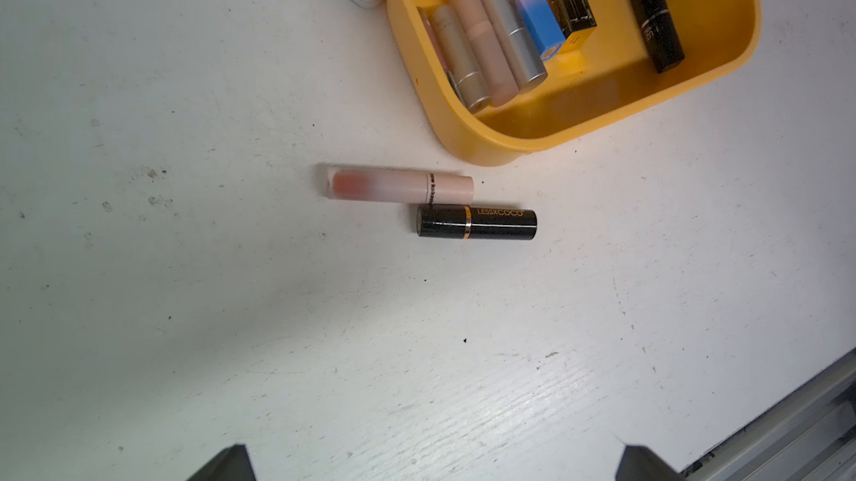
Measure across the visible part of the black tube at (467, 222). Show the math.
Actual span ≈ 8.0 cm
Edges: (415, 219), (537, 226)
Apparent span = √((537 - 415)² + (226 - 219)²) = 122 px
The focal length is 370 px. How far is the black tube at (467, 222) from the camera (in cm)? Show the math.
Depth = focal length · actual span / apparent span = 370 · 8.0 / 122 = 24.3 cm
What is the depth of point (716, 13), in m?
0.27
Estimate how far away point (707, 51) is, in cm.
27.2
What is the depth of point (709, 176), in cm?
30.8
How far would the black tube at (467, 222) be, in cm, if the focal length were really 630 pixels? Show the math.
Depth = focal length · actual span / apparent span = 630 · 8.0 / 122 = 41.3 cm
